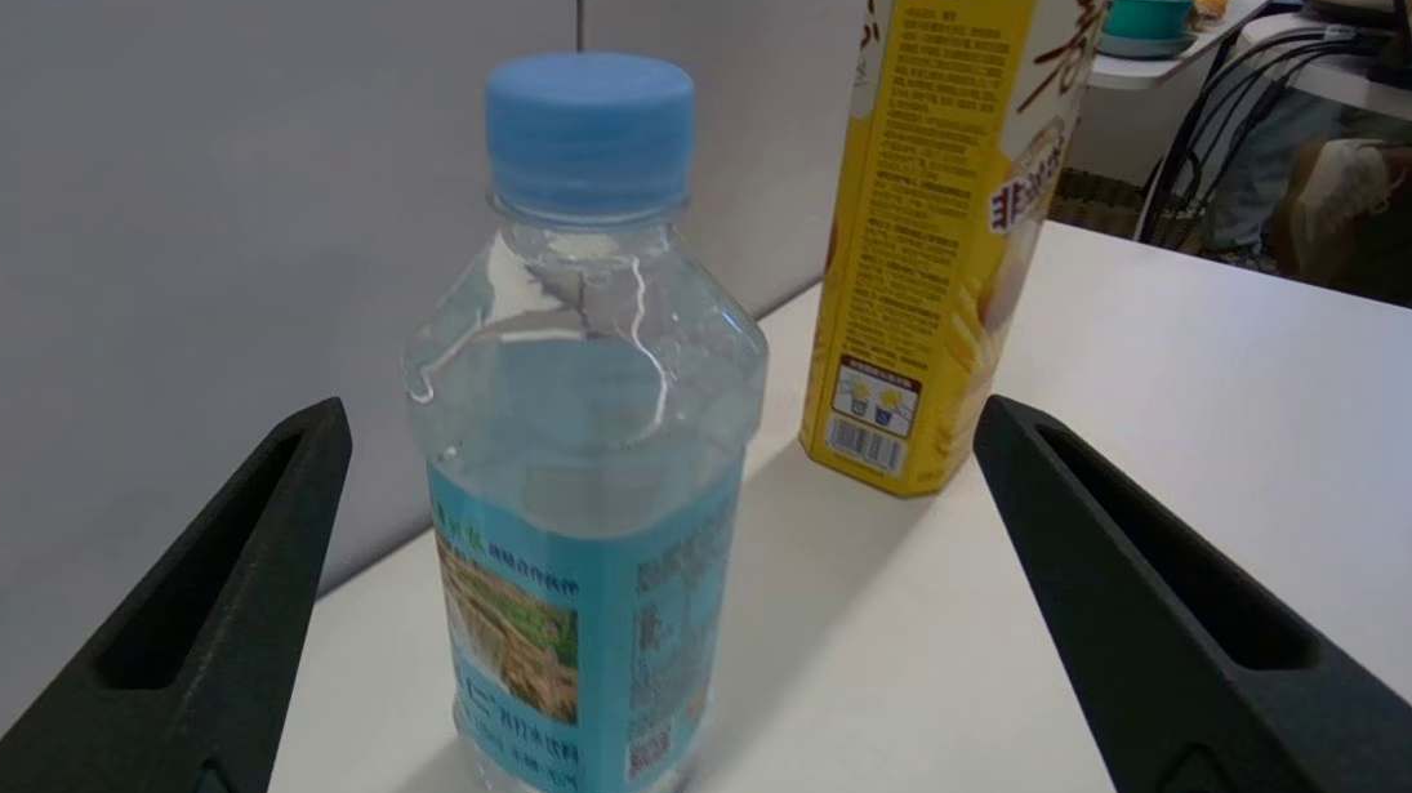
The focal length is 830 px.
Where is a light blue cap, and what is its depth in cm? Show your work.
Pixel: (589, 112)
Opposite edges: (486, 136), (693, 136)
Apparent span = 693 - 486 = 207 px
Real span: about 3.0 cm
Distance = focal length * real span / apparent span = 830 * 3.0 / 207 = 12.0 cm
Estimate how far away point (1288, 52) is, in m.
0.953
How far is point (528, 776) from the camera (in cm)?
19.9
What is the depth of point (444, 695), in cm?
25.5
